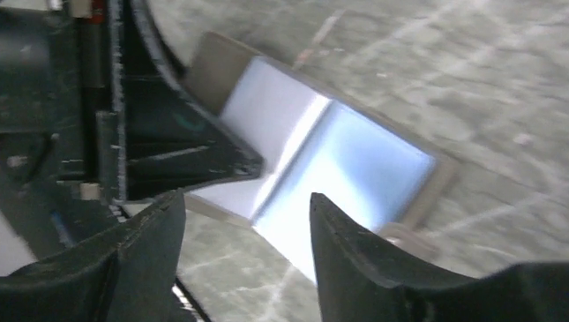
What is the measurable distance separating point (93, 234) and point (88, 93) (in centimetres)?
20.6

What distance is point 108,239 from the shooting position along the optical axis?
9.3cm

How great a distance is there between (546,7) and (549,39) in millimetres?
15

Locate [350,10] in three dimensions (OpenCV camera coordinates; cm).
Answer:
(3.7, -8.5, 21.7)

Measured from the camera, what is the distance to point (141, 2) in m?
0.15

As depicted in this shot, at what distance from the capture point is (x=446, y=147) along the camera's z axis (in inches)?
8.06

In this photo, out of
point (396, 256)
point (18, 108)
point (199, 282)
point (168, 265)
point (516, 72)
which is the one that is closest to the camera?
point (396, 256)

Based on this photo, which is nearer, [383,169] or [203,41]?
[383,169]

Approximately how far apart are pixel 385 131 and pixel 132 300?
15.5cm

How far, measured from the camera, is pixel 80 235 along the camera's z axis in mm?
327

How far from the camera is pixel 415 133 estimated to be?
0.689ft

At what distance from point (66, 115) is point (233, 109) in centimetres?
10.5

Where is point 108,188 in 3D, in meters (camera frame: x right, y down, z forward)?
(-0.081, 0.013, 0.172)

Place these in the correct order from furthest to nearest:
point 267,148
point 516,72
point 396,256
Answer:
point 267,148 → point 516,72 → point 396,256

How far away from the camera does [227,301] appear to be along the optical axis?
27.2cm

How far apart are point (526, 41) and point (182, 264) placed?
0.835ft

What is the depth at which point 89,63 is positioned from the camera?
153 mm

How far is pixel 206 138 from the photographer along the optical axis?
7.68 inches

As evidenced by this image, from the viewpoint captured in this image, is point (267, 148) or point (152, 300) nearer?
point (152, 300)

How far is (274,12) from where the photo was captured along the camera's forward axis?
235 mm

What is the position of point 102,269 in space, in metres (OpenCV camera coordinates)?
(-0.036, 0.021, 0.074)

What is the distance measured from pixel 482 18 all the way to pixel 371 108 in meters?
0.07
